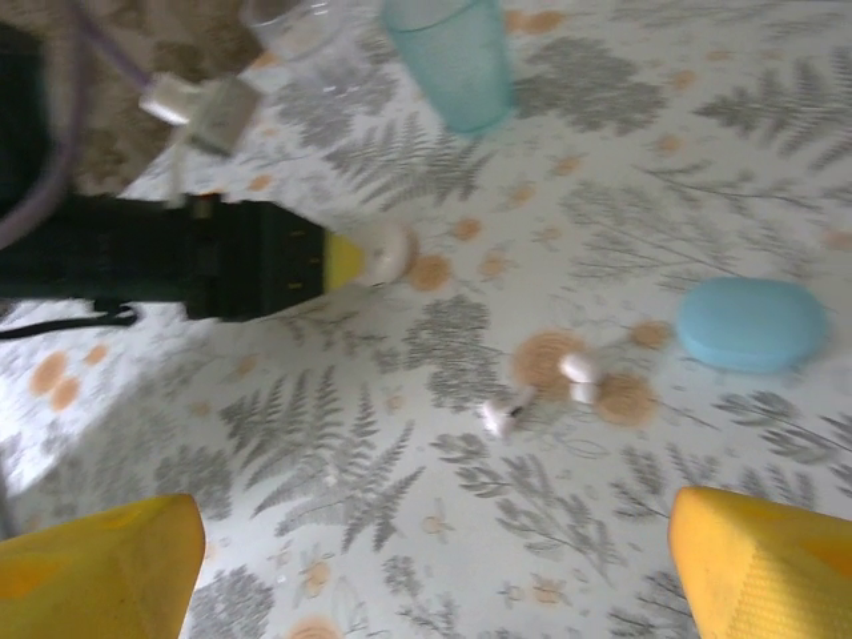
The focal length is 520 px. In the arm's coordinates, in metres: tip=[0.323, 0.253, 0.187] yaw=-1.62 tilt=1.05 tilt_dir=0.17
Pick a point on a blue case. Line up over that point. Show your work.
Blue case: at (750, 324)
Where the gripper would land: (572, 596)
Error right in the image ≈ 0.099 m
Error up in the image ≈ 0.101 m
Image right, in the arm's axes = (cos(yaw), sin(yaw)) = (cos(-1.62), sin(-1.62)) = (-0.049, -0.999)
Image up, in the arm's axes = (-sin(yaw), cos(yaw)) = (0.999, -0.049)
Move = error right × image right + error up × image up = 0.099 × (-0.049, -0.999) + 0.101 × (0.999, -0.049) = (0.096, -0.104) m
Goal = tip + move = (0.323, 0.253) + (0.096, -0.104) = (0.419, 0.149) m
Distance to move = √(0.096² + (-0.104)²) = 0.142 m
Lined up before the move (within 0.02 m)? 0.142 ≥ 0.02, so no
